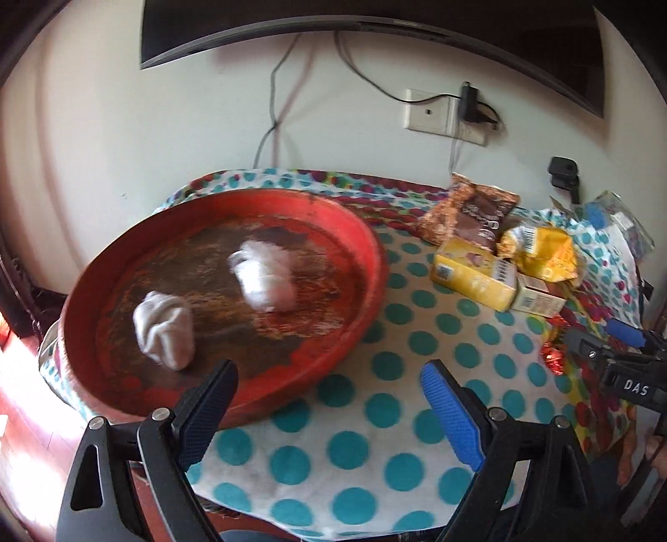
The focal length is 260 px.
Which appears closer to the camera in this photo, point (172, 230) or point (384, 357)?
point (384, 357)

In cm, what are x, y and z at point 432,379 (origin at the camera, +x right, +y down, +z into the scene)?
(4.5, 4.0, 10.1)

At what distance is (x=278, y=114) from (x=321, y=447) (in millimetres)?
529

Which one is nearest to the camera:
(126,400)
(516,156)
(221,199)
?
(126,400)

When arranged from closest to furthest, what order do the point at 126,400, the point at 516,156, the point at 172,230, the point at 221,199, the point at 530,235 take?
the point at 126,400 → the point at 530,235 → the point at 172,230 → the point at 221,199 → the point at 516,156

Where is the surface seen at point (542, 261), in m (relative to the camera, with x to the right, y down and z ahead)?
(0.246, -0.030, 0.219)

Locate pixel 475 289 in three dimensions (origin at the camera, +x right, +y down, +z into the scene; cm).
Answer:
(14.1, 0.2, 21.9)

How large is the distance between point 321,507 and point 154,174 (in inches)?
28.49

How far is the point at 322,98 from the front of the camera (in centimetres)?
38.9

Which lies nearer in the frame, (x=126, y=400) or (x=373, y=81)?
(x=126, y=400)

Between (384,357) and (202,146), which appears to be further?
(202,146)

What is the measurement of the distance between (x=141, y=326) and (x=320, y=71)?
493 mm

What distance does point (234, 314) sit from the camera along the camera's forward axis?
20.5cm

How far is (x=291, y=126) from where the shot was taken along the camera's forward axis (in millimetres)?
431

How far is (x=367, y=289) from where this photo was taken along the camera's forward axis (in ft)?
0.709

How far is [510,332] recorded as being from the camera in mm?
192

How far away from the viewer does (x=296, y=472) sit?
116 mm

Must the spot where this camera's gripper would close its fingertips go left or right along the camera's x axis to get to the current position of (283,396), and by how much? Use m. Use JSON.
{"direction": "left", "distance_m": 0.022}

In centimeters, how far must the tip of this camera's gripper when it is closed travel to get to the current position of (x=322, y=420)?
4.8

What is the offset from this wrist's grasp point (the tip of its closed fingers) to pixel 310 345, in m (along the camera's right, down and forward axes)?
(-0.014, 0.007, 0.054)

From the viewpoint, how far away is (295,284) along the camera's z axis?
0.773 ft

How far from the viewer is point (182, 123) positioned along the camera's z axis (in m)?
0.418

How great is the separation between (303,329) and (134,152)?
2.212ft

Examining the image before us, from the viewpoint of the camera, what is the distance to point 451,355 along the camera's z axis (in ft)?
0.581

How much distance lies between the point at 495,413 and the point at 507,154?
1.886ft

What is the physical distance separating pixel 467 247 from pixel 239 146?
0.477 metres

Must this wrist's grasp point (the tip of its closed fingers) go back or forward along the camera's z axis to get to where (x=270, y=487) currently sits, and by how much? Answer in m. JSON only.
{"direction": "back", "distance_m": 0.023}
